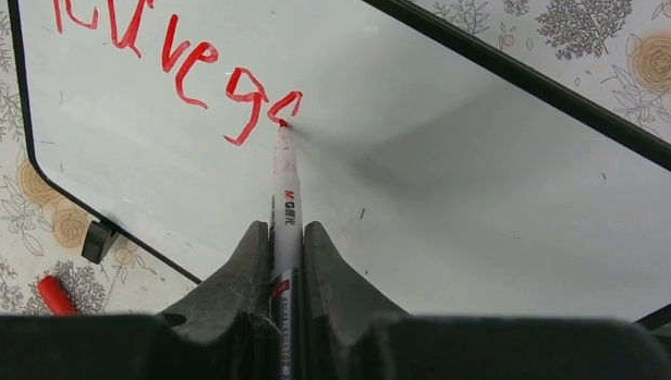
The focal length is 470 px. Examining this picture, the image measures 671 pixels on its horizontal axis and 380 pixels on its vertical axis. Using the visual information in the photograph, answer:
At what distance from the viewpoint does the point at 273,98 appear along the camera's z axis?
0.600ft

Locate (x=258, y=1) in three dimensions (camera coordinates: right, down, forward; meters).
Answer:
(-0.027, -0.065, 0.159)

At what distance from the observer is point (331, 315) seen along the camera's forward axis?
0.08 meters

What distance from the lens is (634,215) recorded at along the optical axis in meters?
0.16

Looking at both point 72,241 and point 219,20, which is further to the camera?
point 72,241

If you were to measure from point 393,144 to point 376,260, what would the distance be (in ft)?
0.22

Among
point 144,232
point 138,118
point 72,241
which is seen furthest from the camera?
point 72,241

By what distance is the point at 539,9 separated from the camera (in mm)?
329

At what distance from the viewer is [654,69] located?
33.0 cm

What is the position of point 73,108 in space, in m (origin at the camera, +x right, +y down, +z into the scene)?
(-0.136, -0.042, 0.230)

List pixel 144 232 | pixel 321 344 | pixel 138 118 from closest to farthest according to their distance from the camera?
pixel 321 344, pixel 138 118, pixel 144 232

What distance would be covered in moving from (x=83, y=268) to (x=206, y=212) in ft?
0.44

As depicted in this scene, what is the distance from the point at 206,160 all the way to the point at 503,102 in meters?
0.13

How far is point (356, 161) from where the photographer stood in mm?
189

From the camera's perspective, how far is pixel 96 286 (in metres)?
0.31

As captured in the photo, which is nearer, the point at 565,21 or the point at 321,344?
the point at 321,344

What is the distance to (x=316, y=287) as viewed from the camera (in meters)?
0.09

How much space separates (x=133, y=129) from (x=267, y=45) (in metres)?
0.10

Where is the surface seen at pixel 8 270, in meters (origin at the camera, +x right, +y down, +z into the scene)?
(-0.230, 0.057, 0.310)

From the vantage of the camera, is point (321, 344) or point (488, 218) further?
point (488, 218)

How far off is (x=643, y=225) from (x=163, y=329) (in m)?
0.17

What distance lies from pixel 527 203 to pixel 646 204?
3.4 cm

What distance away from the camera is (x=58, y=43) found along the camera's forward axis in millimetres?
205
